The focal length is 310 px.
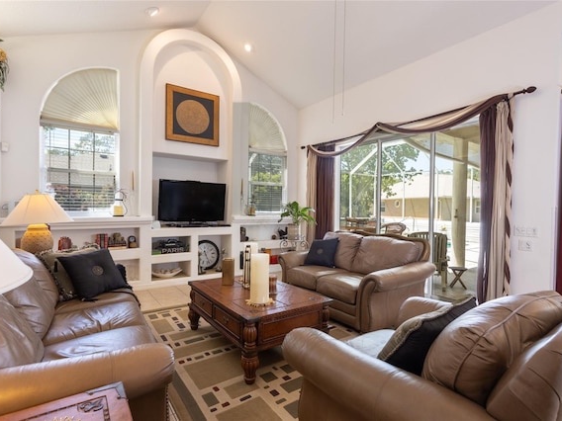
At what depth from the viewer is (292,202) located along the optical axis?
6305mm

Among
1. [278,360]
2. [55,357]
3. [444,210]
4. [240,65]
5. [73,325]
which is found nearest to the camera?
[55,357]

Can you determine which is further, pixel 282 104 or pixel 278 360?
pixel 282 104

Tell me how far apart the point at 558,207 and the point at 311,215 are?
360 cm

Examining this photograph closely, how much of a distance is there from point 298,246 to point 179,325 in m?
3.16

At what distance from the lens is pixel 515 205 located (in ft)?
10.6

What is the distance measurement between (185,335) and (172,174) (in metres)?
3.20

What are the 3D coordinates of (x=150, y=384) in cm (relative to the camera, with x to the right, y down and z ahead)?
(-52, 70, 127)

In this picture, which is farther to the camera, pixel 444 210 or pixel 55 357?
pixel 444 210

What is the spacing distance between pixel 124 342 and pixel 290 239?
4228 mm

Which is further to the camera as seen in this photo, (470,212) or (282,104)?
(282,104)

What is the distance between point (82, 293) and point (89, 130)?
3.01 meters

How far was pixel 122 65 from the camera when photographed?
4.65 meters

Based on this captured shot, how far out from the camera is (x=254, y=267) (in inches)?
92.7

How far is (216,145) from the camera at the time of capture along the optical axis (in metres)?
5.46

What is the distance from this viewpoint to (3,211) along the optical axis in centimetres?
393

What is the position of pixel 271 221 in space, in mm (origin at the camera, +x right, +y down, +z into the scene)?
(-172, 213, 5857)

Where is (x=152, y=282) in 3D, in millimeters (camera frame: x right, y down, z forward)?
(-1915, 1074, 4725)

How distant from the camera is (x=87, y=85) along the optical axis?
14.8ft

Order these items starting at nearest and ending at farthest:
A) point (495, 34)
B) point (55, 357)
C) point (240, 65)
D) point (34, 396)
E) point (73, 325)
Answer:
point (34, 396), point (55, 357), point (73, 325), point (495, 34), point (240, 65)

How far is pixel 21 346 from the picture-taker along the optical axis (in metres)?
1.39

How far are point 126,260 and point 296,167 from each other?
3.48 metres

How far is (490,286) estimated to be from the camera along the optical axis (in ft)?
10.8
